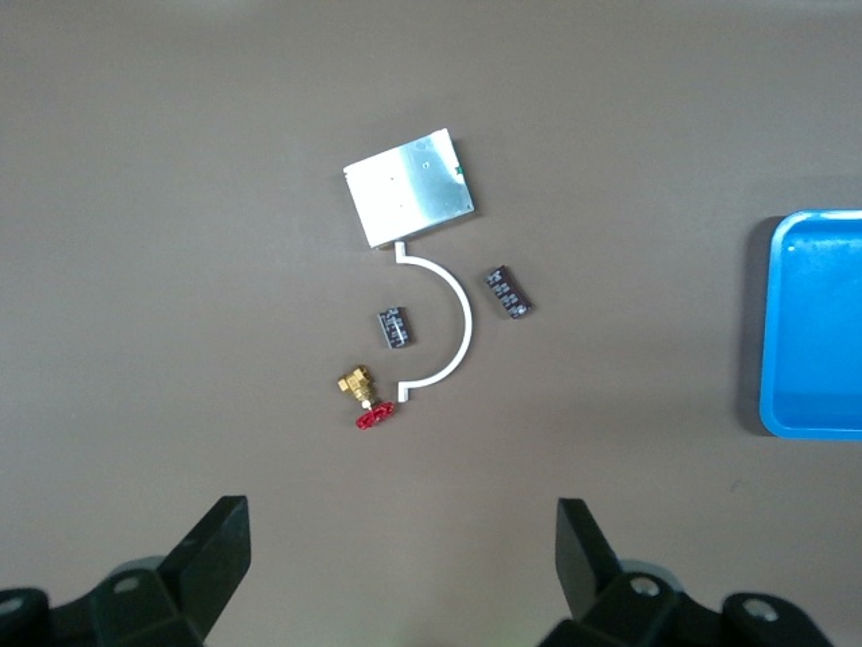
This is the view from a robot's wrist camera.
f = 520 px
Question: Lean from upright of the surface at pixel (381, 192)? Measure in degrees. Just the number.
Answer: 88

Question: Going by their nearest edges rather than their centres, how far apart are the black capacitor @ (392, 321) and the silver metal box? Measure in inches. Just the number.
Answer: 3

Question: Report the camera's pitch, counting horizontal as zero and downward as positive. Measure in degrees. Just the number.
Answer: 82

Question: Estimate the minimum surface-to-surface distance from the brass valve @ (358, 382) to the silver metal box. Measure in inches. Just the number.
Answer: 6

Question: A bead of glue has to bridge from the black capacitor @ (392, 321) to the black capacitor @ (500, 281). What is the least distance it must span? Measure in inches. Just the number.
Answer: 4

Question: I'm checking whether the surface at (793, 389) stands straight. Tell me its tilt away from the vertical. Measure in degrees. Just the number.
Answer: 89

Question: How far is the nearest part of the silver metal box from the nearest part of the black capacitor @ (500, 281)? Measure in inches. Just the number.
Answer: 3

